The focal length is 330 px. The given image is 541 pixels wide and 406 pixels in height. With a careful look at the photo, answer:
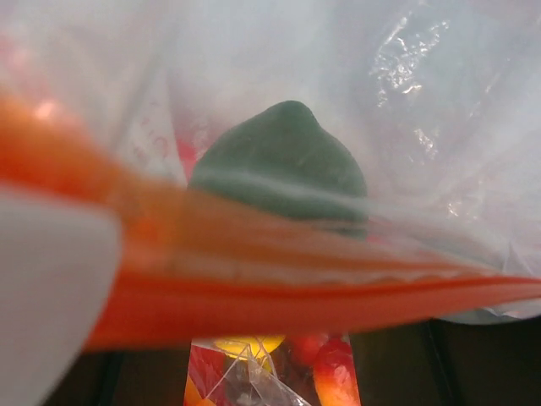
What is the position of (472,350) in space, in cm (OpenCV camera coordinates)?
(3.2, 2.4, 5.2)

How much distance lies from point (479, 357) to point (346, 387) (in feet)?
0.939

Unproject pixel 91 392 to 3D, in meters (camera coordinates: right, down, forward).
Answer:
(-0.036, 0.037, 0.063)

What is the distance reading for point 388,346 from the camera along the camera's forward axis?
86 millimetres

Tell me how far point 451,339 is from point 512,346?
11mm

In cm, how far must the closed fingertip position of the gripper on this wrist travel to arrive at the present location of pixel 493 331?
11.0

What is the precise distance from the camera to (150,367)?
0.279ft

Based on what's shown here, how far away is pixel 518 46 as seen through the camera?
185 millimetres

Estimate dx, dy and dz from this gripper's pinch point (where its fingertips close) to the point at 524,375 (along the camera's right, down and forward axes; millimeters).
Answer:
(36, 7, -105)

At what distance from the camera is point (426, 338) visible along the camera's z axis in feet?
0.211

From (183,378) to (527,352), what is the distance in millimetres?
105

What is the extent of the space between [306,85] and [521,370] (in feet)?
0.796

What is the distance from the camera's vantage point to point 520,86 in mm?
192

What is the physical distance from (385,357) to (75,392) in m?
0.073

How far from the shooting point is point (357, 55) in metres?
0.233

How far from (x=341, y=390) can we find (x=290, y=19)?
31.8 cm

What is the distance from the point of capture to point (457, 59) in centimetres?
20.3

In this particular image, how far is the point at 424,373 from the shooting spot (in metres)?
0.066

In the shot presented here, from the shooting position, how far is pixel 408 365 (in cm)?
7.3

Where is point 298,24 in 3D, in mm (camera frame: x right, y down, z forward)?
(18, -132, 242)
